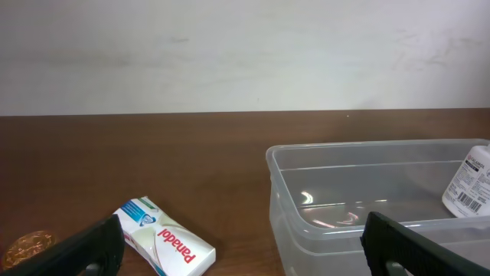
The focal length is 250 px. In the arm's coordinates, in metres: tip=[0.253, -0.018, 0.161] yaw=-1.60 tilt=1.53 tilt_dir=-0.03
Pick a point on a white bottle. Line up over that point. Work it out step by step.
White bottle: pixel (468, 184)
Going straight down, the gripper lands: below the image
Offset right in the image: about 0.294 m
Offset up in the image: about 0.185 m
Image right, in the arm's axes = (cos(yaw), sin(yaw)) = (cos(-1.60), sin(-1.60)) = (-0.029, -1.000)
Image up, in the arm's axes = (-sin(yaw), cos(yaw)) = (1.000, -0.029)
Move = offset right * image right + offset up * image up = 0.294 * (-0.029, -1.000) + 0.185 * (1.000, -0.029) = (0.176, -0.299) m
New position = tip + move = (0.253, -0.018) + (0.176, -0.299) = (0.429, -0.317) m
Length of the move = sqrt(0.176^2 + (-0.299)^2) = 0.347 m
Lined up to begin with (within 0.02 m)? 0.347 >= 0.02, so no
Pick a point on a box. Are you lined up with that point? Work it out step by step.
Box: pixel (165, 244)
Going straight down, the gripper lands: below the image
Offset right in the image: about -0.071 m
Offset up in the image: about 0.095 m
Image right, in the arm's axes = (cos(yaw), sin(yaw)) = (cos(-1.60), sin(-1.60)) = (-0.029, -1.000)
Image up, in the arm's axes = (-sin(yaw), cos(yaw)) = (1.000, -0.029)
Move = offset right * image right + offset up * image up = -0.071 * (-0.029, -1.000) + 0.095 * (1.000, -0.029) = (0.097, 0.068) m
New position = tip + move = (0.253, -0.018) + (0.097, 0.068) = (0.350, 0.050) m
Length of the move = sqrt(0.097^2 + 0.068^2) = 0.118 m
Lined up (within 0.02 m)? 0.118 >= 0.02, so no
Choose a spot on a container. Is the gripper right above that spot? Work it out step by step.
Container: pixel (367, 191)
Going straight down, the gripper lands: below the image
Offset right in the image: about 0.177 m
Offset up in the image: about 0.200 m
Image right, in the arm's axes = (cos(yaw), sin(yaw)) = (cos(-1.60), sin(-1.60)) = (-0.029, -1.000)
Image up, in the arm's axes = (-sin(yaw), cos(yaw)) = (1.000, -0.029)
Move = offset right * image right + offset up * image up = 0.177 * (-0.029, -1.000) + 0.200 * (1.000, -0.029) = (0.195, -0.183) m
New position = tip + move = (0.253, -0.018) + (0.195, -0.183) = (0.448, -0.201) m
Length of the move = sqrt(0.195^2 + (-0.183)^2) = 0.267 m
Lined up (within 0.02 m)? 0.267 >= 0.02, so no
